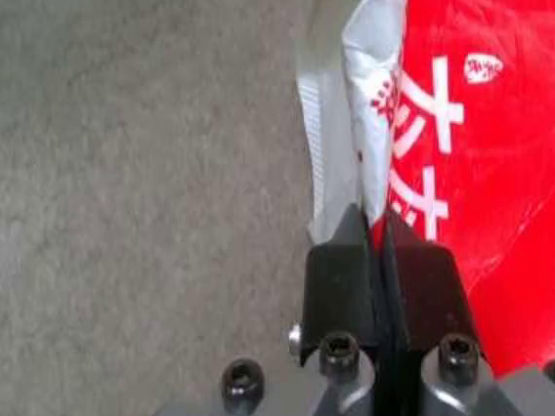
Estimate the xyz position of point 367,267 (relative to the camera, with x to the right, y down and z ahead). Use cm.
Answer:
(2.2, 1.1, 11.3)

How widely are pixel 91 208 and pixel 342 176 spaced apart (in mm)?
89

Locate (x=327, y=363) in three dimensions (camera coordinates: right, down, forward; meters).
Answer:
(0.010, 0.022, 0.088)

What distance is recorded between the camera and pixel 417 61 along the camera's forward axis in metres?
0.15

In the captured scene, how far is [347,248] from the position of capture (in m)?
0.12

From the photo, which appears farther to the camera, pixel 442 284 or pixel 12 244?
pixel 12 244

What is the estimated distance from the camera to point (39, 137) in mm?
183

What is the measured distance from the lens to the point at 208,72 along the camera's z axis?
190 mm

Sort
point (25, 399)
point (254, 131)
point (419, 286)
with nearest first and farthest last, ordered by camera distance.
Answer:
1. point (419, 286)
2. point (25, 399)
3. point (254, 131)

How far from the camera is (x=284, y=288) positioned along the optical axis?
162mm

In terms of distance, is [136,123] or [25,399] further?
[136,123]

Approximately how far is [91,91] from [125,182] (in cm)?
3.6

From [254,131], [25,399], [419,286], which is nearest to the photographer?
[419,286]

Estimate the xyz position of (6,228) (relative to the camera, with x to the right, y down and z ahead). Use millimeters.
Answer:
(-90, 6, 168)

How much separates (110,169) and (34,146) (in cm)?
2.8

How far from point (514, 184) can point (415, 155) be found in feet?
0.10

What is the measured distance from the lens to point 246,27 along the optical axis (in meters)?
0.20

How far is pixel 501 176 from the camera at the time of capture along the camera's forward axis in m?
0.15

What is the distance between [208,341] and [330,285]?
0.06 m

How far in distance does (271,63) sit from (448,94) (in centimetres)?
7.3

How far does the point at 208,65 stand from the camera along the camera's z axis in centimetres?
19.1

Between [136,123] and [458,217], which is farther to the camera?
[136,123]

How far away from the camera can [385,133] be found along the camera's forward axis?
0.442 ft
